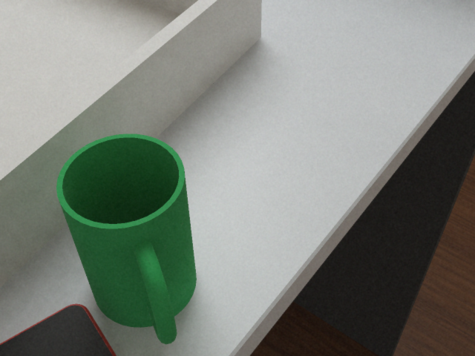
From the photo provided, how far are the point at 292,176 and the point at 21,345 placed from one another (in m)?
0.215

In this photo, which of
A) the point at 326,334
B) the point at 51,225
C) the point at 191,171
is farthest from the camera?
the point at 326,334

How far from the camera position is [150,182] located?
0.360 m

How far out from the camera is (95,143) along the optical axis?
0.330m

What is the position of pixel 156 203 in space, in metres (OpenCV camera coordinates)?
(-0.050, 0.016, 0.374)

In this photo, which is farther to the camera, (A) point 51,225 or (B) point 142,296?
(A) point 51,225

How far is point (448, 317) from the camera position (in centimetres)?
128.8

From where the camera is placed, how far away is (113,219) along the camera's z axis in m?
0.379

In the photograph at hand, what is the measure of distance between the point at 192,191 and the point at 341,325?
901 millimetres

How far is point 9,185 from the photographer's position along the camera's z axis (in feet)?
1.160

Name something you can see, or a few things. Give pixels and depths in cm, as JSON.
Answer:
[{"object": "mug", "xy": [113, 251], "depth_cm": 30.5}]

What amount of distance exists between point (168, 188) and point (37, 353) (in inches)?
4.75

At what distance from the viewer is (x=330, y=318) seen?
1261mm

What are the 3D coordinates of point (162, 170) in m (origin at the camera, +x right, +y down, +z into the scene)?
(-0.043, -0.004, 0.345)

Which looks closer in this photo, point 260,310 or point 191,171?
point 260,310

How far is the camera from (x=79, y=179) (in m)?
0.333

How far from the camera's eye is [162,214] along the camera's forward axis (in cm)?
29.8

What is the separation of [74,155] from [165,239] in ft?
0.224
